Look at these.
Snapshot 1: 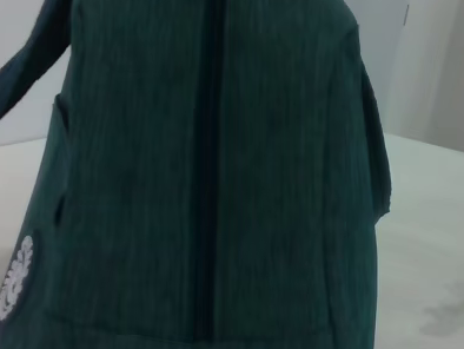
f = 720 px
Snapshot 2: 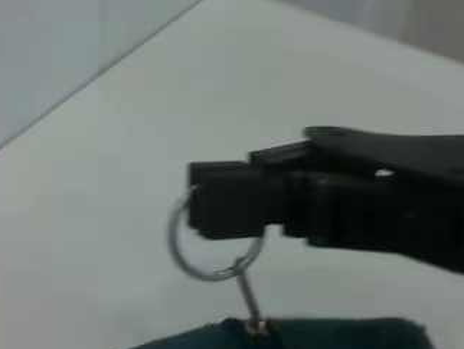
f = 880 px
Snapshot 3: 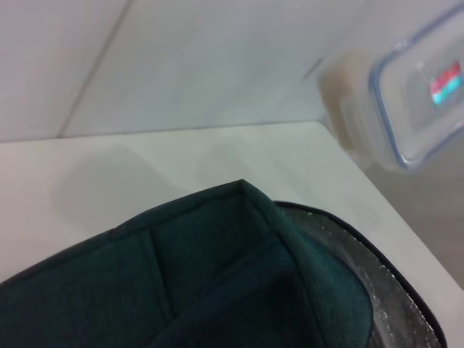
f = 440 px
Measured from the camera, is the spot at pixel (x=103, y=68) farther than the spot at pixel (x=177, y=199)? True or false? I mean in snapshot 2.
true
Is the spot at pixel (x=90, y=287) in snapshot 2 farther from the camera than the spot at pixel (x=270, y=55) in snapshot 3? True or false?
false
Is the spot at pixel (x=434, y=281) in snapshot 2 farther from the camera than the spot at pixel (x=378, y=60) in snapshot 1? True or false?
false
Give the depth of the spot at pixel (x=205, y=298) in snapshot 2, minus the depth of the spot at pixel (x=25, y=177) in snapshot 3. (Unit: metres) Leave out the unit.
0.066
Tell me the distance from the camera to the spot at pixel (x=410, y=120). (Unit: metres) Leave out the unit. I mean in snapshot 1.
1.463
